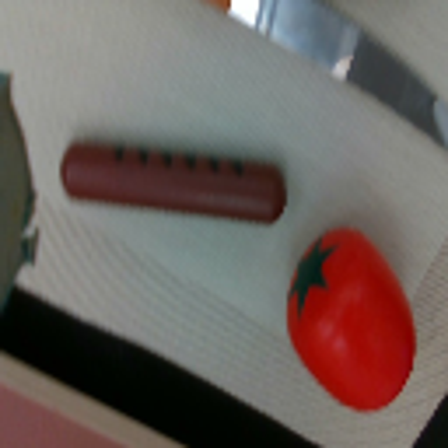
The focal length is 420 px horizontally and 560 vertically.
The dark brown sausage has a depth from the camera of 7.5 in.
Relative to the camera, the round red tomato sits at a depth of 6.9 in.
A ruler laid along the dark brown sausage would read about 4.0 in.
